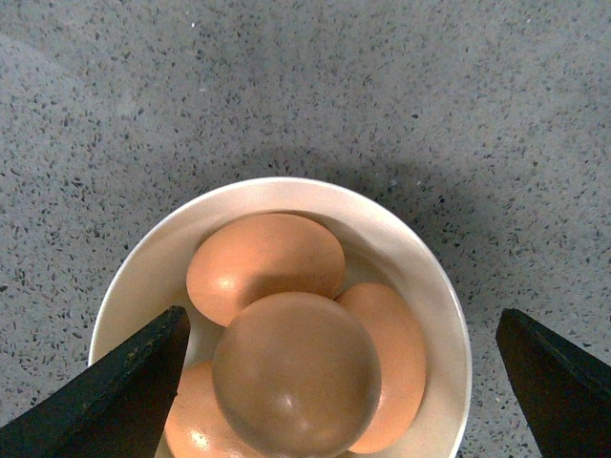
Report the depth value at the surface at (250,375).
Close to 0.087 m.
camera to the surface at (247,161) distance pls
0.177 m, roughly.
Checking: how far is the surface at (553,320) from my camera right now?
I'd estimate 0.167 m.
How far is the surface at (335,375) from me, looking through this camera?
Roughly 0.085 m from the viewpoint.
If I'm looking through this camera, how far away is the surface at (329,96)?
Looks like 0.184 m.
For the log: distance between the surface at (247,161) and the surface at (553,320)?
Somewhere around 0.155 m.
Report the point-to-point distance between the surface at (591,111) and the surface at (250,375).
It comes to 0.202 m.
does the surface at (295,114) sit further than 0.39 m away from the lens
Yes or no?
no
